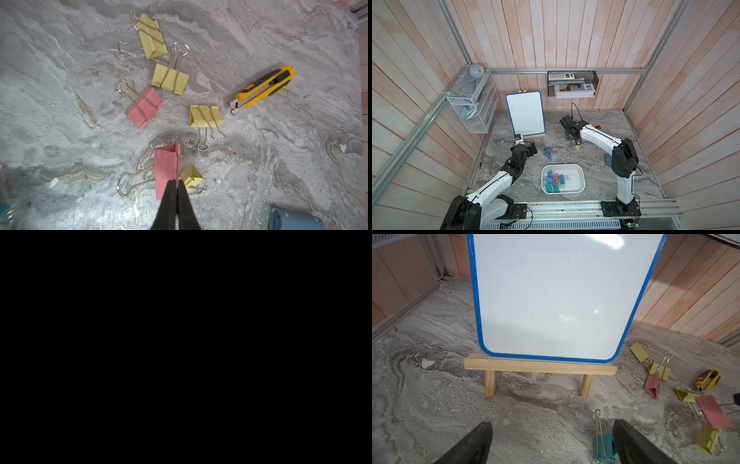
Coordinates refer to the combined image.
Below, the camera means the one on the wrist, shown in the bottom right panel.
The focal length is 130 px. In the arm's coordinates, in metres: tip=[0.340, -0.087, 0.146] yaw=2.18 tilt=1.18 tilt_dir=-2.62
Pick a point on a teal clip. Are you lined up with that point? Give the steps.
Teal clip: pixel (603, 446)
Where the gripper would land, going straight down: (533, 446)
Error right in the image ≈ 0.099 m
Error up in the image ≈ -0.001 m
Image right, in the arm's axes = (cos(yaw), sin(yaw)) = (cos(2.18), sin(2.18)) = (-0.572, 0.820)
Image up, in the arm's axes = (-sin(yaw), cos(yaw)) = (-0.820, -0.572)
Move = error right · image right + error up · image up = 0.099 · (-0.572, 0.820) + (-0.001) · (-0.820, -0.572) = (-0.056, 0.082) m
Goal = tip + move = (0.340, -0.087) + (-0.056, 0.082) = (0.284, -0.005) m
Length of the move = √((-0.056)² + 0.082²) = 0.099 m
Lined up (within 0.02 m)? 0.099 ≥ 0.02, so no
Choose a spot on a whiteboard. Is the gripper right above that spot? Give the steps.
Whiteboard: pixel (557, 293)
Where the gripper would land, going straight down: (533, 446)
Error right in the image ≈ -0.002 m
Error up in the image ≈ 0.125 m
Image right, in the arm's axes = (cos(yaw), sin(yaw)) = (cos(2.18), sin(2.18)) = (-0.572, 0.820)
Image up, in the arm's axes = (-sin(yaw), cos(yaw)) = (-0.820, -0.572)
Move = error right · image right + error up · image up = -0.002 · (-0.572, 0.820) + 0.125 · (-0.820, -0.572) = (-0.101, -0.073) m
Goal = tip + move = (0.340, -0.087) + (-0.101, -0.073) = (0.239, -0.160) m
Length of the move = √((-0.101)² + (-0.073)²) = 0.125 m
Lined up (within 0.02 m)? 0.125 ≥ 0.02, so no
